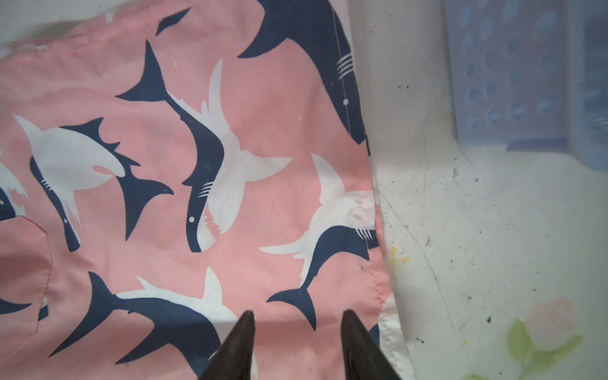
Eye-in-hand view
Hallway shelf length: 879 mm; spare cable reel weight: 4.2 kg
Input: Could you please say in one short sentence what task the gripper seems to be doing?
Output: The gripper seems to be handling a piece of patterned fabric.
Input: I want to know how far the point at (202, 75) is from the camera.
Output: 165 mm
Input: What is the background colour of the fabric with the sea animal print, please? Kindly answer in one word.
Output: Pink
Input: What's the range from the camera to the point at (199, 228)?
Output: 185 mm
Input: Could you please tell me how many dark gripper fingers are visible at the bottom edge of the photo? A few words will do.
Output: Two gripper fingers
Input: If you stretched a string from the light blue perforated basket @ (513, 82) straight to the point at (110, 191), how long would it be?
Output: 285 mm
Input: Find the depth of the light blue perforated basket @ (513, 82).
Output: 107 mm
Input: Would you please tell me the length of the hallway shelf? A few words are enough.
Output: 879 mm
